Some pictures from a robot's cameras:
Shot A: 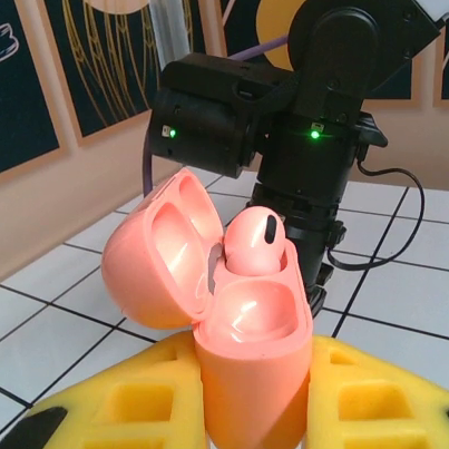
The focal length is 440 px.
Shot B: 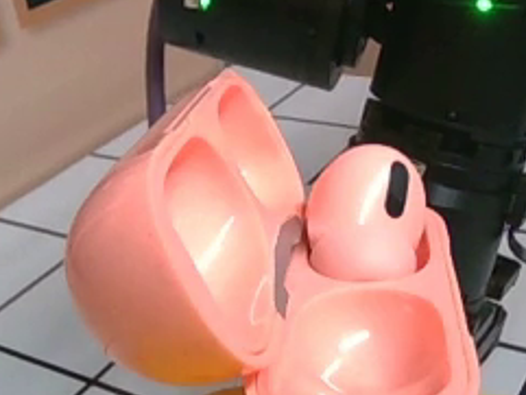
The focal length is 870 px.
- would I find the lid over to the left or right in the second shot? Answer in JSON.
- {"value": "left"}
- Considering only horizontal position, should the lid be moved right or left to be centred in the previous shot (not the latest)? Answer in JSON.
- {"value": "right"}
